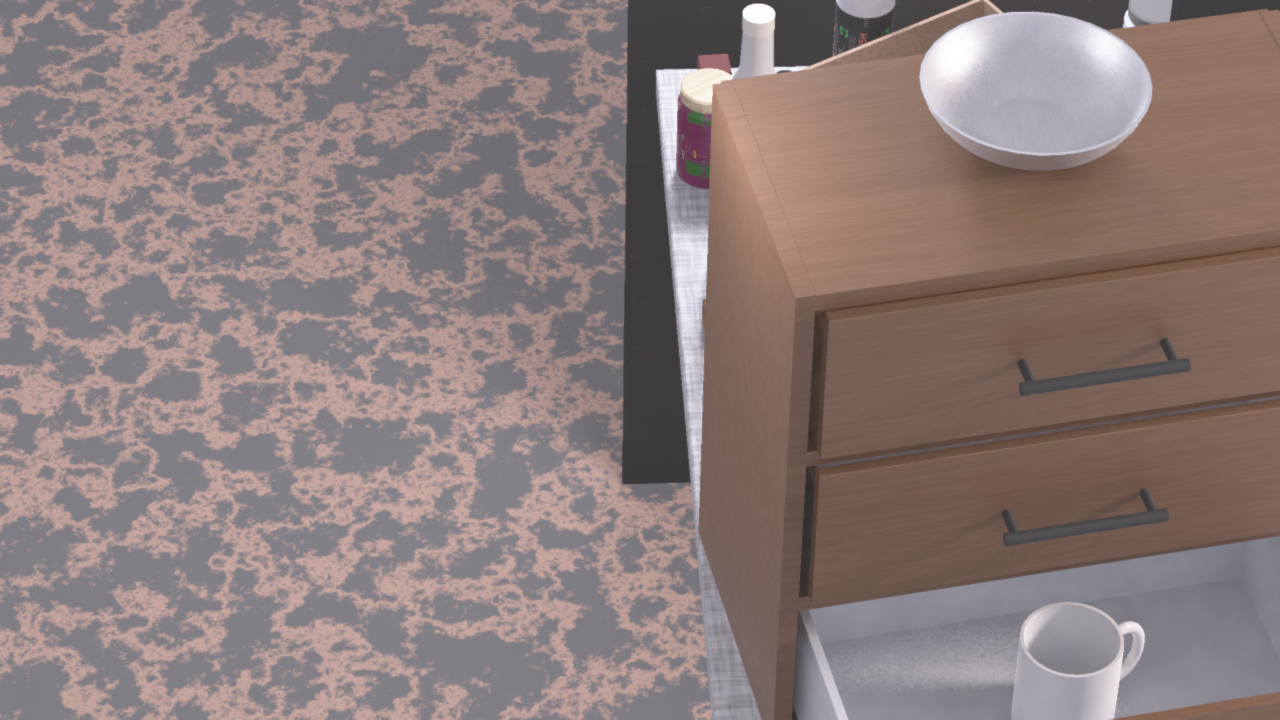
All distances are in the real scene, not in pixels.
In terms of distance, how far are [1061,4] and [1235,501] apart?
4.275 ft

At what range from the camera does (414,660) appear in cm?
467.7

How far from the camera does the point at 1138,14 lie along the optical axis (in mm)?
3923

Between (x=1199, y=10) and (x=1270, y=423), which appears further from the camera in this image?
(x=1199, y=10)

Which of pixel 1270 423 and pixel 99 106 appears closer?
pixel 1270 423

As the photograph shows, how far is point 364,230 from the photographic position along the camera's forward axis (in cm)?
526.9

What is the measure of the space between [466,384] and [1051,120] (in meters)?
1.991

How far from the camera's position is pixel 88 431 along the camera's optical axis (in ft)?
16.297

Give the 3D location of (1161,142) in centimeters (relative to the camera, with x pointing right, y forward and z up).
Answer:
(42.2, 313.2, 17.6)

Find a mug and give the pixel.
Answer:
(1071, 663)

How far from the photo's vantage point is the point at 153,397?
197.49 inches

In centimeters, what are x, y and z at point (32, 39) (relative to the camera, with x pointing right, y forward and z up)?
(-87.5, 557.4, 46.2)

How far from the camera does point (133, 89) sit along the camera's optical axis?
5491mm

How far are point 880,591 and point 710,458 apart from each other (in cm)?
27.1

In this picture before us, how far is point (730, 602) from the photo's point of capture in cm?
342.5

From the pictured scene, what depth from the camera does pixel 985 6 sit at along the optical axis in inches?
154.82

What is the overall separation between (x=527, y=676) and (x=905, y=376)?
1.685m
